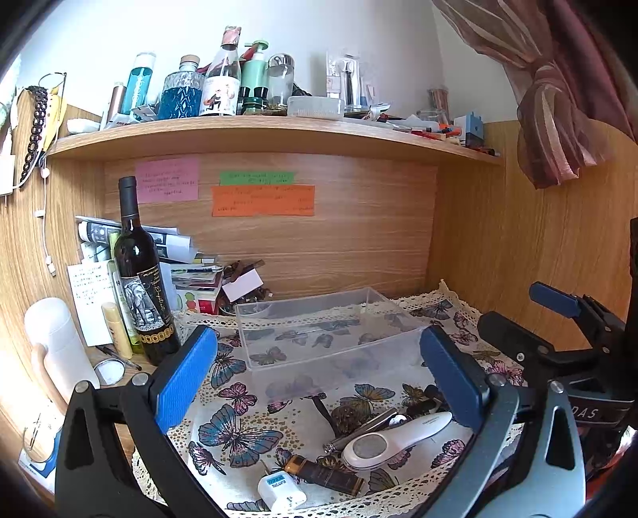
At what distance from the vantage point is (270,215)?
0.482 meters

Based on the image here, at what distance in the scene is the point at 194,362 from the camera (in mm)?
84

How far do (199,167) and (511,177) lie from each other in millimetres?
593

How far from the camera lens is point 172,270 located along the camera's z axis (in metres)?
0.358

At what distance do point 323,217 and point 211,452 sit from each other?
460mm

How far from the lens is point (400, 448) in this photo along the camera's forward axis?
0.183 m

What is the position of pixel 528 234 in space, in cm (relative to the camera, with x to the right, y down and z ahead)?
(36.7, -4.1, 31.2)

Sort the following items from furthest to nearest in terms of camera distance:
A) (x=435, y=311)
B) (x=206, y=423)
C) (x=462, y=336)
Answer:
(x=435, y=311)
(x=462, y=336)
(x=206, y=423)

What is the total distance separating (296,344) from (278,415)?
158 mm

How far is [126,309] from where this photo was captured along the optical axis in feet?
0.985

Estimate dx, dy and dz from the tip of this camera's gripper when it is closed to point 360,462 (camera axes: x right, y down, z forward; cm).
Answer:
(3.9, 15.8, 3.9)

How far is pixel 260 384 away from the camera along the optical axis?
0.251 metres

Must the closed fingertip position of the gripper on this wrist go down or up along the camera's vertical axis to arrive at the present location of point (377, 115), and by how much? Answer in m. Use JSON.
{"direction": "up", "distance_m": 0.213}

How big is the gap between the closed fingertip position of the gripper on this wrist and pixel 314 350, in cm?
28.6

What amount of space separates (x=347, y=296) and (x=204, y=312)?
0.263 metres

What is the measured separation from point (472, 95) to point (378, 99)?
263 millimetres

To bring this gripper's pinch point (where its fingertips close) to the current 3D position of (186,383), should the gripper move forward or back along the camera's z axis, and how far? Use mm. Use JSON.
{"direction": "back", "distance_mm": 55}

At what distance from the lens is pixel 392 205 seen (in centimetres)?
54.5

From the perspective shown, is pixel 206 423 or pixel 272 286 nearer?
pixel 206 423

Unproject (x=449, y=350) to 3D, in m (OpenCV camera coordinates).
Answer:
(0.052, 0.037, 0.082)

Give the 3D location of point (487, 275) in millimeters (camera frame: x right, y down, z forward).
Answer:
(343, 35, 414)

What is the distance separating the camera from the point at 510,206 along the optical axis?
346mm

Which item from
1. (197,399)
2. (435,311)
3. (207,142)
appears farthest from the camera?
(435,311)

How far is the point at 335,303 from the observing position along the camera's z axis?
45.7 cm

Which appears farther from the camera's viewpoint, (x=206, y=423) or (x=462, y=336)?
(x=462, y=336)

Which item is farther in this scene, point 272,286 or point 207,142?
point 272,286

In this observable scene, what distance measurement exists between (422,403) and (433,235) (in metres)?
0.438
